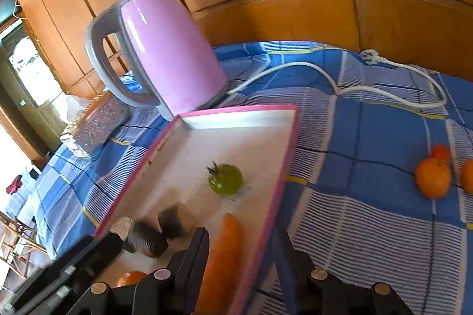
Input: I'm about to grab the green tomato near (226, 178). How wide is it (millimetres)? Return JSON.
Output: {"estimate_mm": 32}
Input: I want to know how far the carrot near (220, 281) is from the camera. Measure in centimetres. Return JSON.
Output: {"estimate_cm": 14.0}
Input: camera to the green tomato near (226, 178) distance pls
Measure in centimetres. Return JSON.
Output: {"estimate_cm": 20.3}
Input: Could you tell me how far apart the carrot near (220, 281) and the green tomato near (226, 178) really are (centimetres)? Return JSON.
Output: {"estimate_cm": 9.6}
